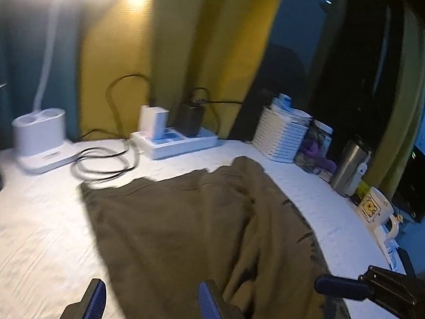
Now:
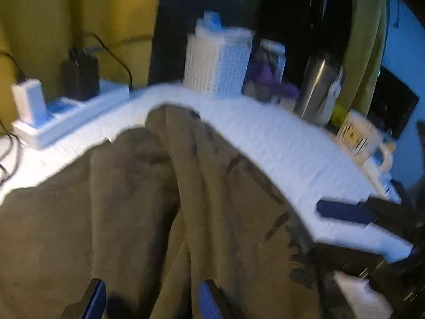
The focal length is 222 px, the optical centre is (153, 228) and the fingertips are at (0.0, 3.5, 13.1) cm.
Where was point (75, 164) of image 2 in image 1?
[186, 178]
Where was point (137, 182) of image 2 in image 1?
[232, 200]
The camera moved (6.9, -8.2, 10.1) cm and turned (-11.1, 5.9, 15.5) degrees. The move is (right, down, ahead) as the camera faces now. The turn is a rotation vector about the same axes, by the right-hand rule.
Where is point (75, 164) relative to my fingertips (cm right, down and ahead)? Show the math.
In image 1: (186, 178)
Lens distortion: too large to triangulate
Depth by eye ≈ 22.3 cm
Right of the camera ≈ -8.4 cm
Down from the camera ≈ -7.0 cm
Offset = (right, down, depth) - fingertips = (-8.4, -7.0, 22.3) - (0.0, 3.5, 13.1) = (-8.4, -10.5, 9.2) cm
Would the fingertips close on that exact spot? no
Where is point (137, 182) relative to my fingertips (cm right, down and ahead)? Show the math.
In image 1: (232, 200)
Lens distortion: too large to triangulate
Depth by eye ≈ 18.2 cm
Right of the camera ≈ -1.4 cm
Down from the camera ≈ -3.9 cm
Offset = (right, down, depth) - fingertips = (-1.4, -3.9, 18.2) - (0.0, 3.5, 13.1) = (-1.4, -7.4, 5.1) cm
Would the fingertips close on that exact spot? no
